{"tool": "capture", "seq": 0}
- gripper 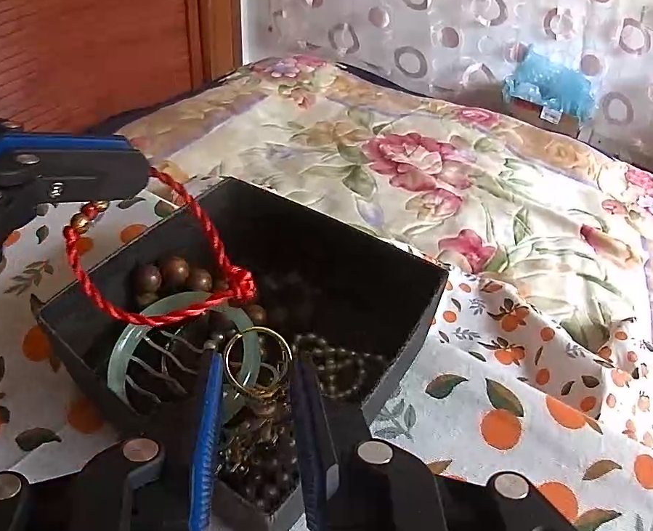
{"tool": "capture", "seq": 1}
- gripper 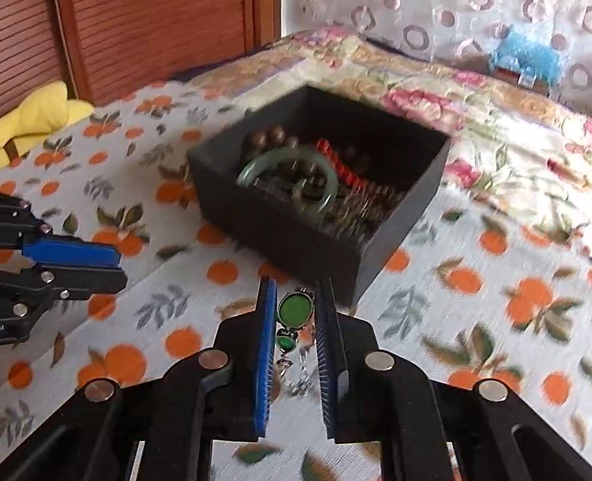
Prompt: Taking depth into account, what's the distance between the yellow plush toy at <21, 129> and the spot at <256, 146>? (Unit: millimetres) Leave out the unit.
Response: 547

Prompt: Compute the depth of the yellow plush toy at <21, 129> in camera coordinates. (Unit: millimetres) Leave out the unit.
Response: 508

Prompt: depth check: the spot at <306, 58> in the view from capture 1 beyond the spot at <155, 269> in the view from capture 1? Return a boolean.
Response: true

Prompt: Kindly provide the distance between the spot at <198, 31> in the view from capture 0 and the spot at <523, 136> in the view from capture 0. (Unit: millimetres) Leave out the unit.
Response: 948

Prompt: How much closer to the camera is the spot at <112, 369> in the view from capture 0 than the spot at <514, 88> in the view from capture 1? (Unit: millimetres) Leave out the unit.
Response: 868

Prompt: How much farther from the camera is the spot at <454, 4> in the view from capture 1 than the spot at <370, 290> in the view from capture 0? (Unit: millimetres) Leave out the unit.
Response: 1269

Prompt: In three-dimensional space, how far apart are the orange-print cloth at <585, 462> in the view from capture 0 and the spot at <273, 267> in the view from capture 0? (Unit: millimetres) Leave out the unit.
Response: 194

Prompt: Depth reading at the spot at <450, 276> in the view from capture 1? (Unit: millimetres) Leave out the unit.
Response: 220

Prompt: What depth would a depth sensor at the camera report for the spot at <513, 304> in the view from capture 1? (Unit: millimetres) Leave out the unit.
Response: 202

